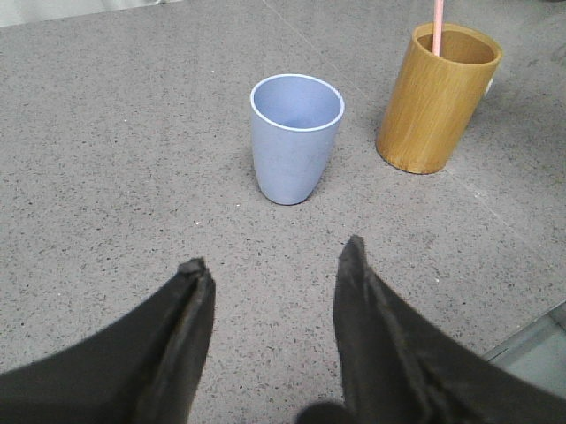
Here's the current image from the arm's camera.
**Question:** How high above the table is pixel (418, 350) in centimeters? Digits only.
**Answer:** 24.6

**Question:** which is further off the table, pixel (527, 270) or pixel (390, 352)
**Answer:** pixel (390, 352)

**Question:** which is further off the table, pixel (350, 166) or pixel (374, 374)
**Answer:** pixel (374, 374)

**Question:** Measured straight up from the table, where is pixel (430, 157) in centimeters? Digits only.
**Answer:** 2.6

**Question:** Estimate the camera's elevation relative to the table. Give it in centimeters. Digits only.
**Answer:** 31.9

